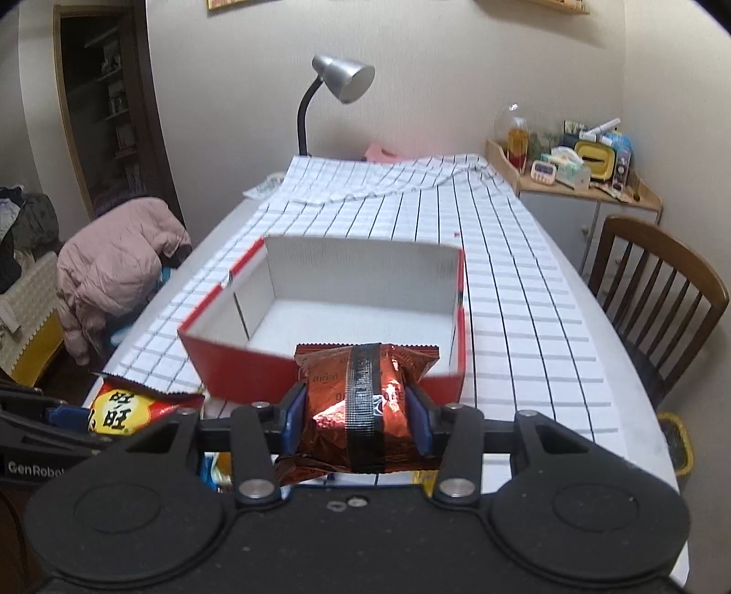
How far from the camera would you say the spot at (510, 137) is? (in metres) about 0.888 metres
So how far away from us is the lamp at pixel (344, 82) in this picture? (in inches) about 29.4 inches
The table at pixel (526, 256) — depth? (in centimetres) about 59.3 centimetres
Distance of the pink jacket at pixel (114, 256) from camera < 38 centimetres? no
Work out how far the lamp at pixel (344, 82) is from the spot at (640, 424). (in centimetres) about 94.7 centimetres
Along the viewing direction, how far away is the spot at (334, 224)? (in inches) about 29.2 inches
